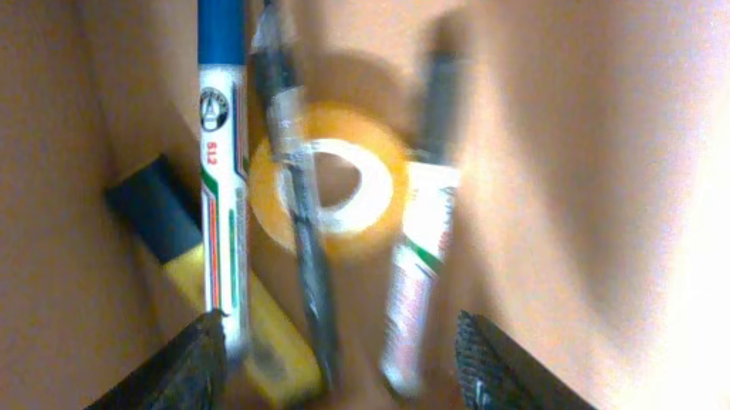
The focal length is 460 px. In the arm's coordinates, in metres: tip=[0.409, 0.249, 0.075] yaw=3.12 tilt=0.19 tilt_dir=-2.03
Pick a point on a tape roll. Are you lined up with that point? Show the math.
Tape roll: at (360, 220)
Spot straight below the gripper: (328, 206)
Error right in the picture ≈ 0.011 m
Error up in the picture ≈ -0.005 m
Picture right, in the arm's axes = (cos(yaw), sin(yaw)) = (cos(3.12), sin(3.12)) = (-1.000, 0.022)
Picture up, in the arm's axes = (-sin(yaw), cos(yaw)) = (-0.022, -1.000)
Move = error right × picture right + error up × picture up = 0.011 × (-1.000, 0.022) + (-0.005) × (-0.022, -1.000) = (-0.011, 0.005) m
Target = tip + move = (0.409, 0.249) + (-0.011, 0.005) = (0.398, 0.254) m
Distance to move = √((-0.011)² + 0.005²) = 0.012 m
Lined up (within 0.02 m)? 0.012 < 0.02, so yes
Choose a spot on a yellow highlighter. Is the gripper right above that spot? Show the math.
Yellow highlighter: at (148, 199)
Spot straight below the gripper: (328, 206)
Error right in the picture ≈ -0.061 m
Error up in the picture ≈ 0.007 m
Picture right, in the arm's axes = (cos(yaw), sin(yaw)) = (cos(3.12), sin(3.12)) = (-1.000, 0.022)
Picture up, in the arm's axes = (-sin(yaw), cos(yaw)) = (-0.022, -1.000)
Move = error right × picture right + error up × picture up = -0.061 × (-1.000, 0.022) + 0.007 × (-0.022, -1.000) = (0.061, -0.008) m
Target = tip + move = (0.409, 0.249) + (0.061, -0.008) = (0.470, 0.241) m
Distance to move = √(0.061² + (-0.008)²) = 0.062 m
Lined up (within 0.02 m)? 0.062 ≥ 0.02, so no
